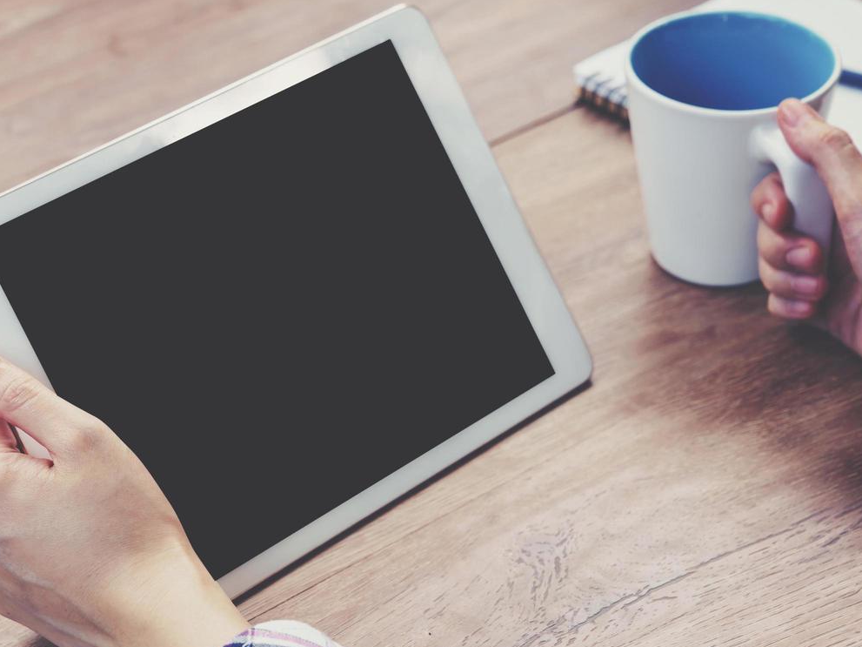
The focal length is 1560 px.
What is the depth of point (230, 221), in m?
0.540
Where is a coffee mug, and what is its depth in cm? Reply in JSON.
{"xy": [721, 135], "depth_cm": 55.8}
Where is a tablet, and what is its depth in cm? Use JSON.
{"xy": [277, 293], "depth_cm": 54.6}
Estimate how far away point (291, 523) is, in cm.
54.2
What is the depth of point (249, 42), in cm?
75.6
